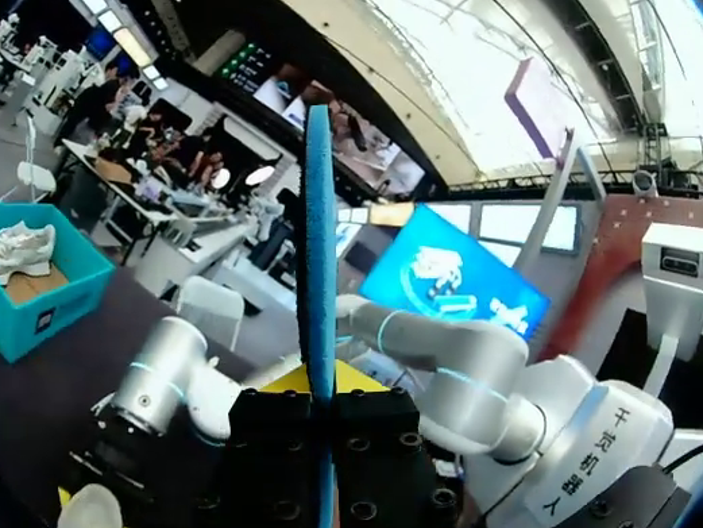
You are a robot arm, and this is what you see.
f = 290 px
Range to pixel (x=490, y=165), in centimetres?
509.2 cm
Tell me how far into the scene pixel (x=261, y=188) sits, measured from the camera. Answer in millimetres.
5556 mm
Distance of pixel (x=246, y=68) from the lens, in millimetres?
4778 mm
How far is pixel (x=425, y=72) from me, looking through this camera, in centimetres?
421.0 cm
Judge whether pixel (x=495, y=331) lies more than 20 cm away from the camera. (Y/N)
Y
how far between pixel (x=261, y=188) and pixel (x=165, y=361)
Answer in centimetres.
571.9 cm
